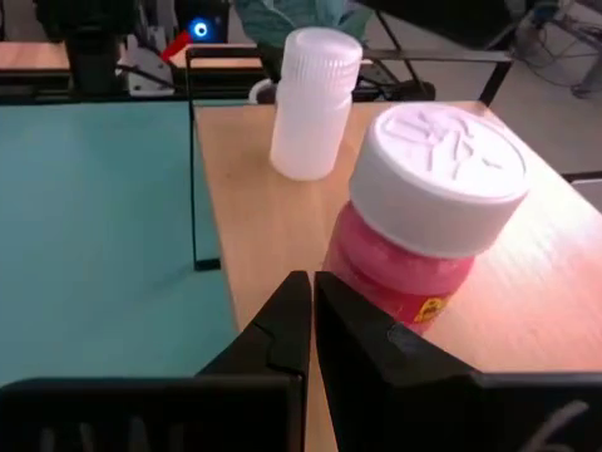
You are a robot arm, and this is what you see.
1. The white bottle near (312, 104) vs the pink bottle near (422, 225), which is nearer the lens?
pink bottle
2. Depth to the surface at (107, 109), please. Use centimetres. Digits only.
45.2
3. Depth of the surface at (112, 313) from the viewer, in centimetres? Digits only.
28.9
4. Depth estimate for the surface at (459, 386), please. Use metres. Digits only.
0.041
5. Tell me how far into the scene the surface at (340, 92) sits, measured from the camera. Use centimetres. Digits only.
16.7
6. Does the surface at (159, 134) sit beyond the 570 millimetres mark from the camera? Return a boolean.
false
